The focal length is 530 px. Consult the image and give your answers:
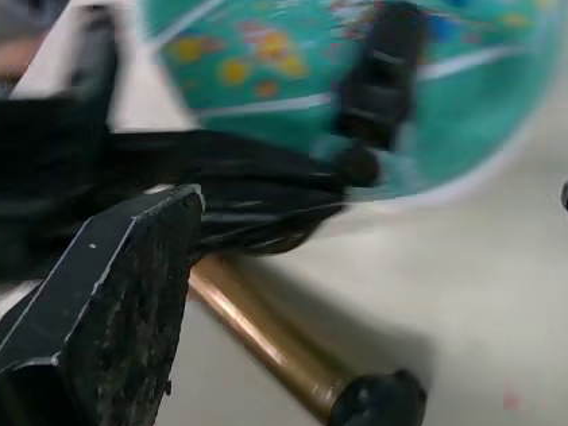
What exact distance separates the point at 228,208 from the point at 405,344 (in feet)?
0.432

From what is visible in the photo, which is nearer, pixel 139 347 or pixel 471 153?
pixel 139 347

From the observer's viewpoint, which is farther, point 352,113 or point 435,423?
point 435,423

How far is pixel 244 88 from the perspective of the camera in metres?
0.240

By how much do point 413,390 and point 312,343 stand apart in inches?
2.27

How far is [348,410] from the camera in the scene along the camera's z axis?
0.207 meters

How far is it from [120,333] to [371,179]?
10.2 cm

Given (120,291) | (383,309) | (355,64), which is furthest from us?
(383,309)

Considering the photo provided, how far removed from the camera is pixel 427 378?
233 mm

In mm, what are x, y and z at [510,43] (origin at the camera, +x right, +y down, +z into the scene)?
(75, -56, 167)

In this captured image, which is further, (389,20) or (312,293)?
(312,293)

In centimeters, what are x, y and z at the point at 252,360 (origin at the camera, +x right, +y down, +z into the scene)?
(-1.6, 7.9, 29.5)

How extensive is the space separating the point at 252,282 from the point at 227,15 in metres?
0.141

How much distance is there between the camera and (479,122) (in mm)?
188

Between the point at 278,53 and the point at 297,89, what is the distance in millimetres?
18

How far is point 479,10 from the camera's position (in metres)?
0.164

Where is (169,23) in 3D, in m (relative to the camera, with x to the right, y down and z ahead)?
(-0.049, -0.082, 0.229)

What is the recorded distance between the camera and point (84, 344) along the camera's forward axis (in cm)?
6.4

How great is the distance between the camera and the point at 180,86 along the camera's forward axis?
0.799 feet

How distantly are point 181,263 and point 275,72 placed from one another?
0.522ft

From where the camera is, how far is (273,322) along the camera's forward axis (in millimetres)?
263

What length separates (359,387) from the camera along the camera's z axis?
0.688ft

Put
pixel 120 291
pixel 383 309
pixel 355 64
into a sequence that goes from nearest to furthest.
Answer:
pixel 120 291
pixel 355 64
pixel 383 309
